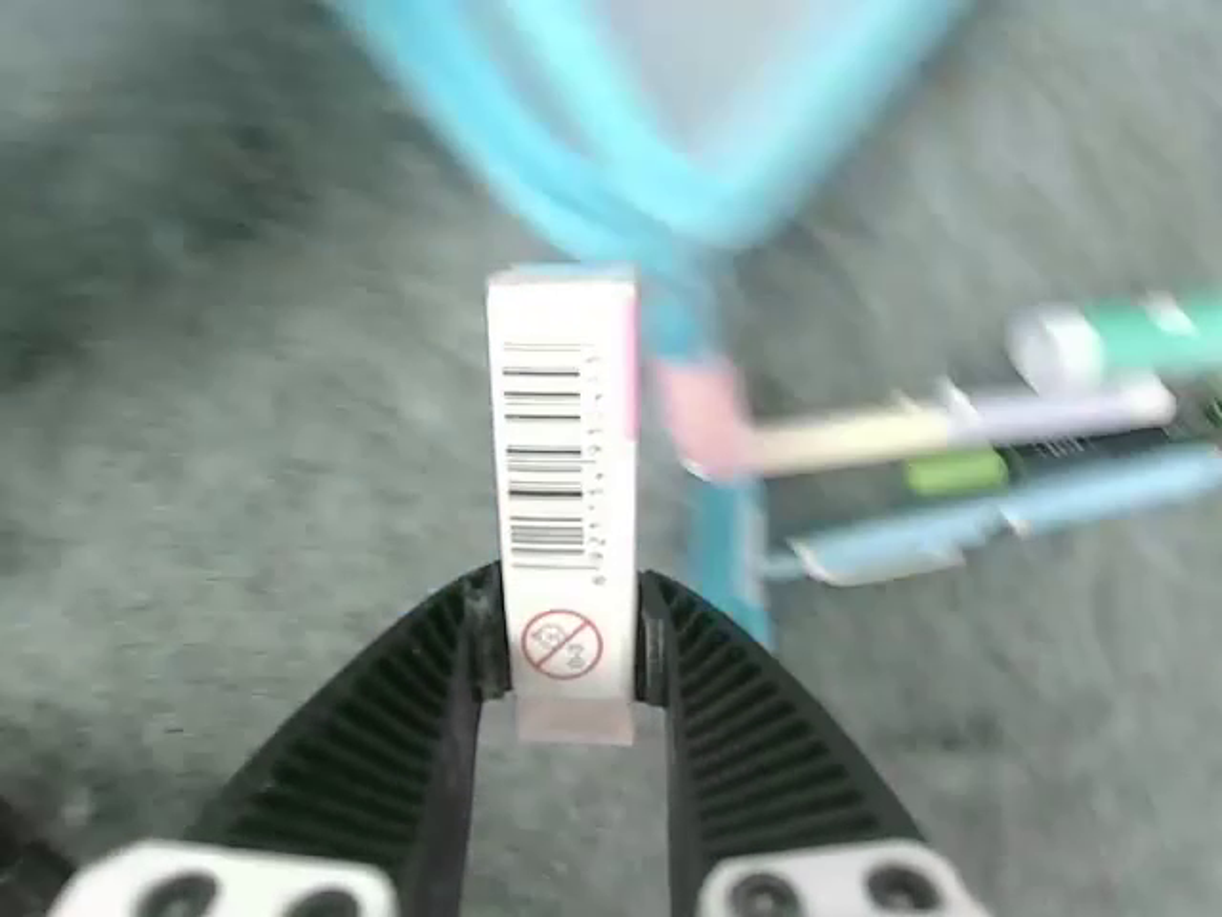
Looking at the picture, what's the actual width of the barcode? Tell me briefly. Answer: About 11 mm across.
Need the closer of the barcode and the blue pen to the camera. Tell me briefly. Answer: The barcode, I think.
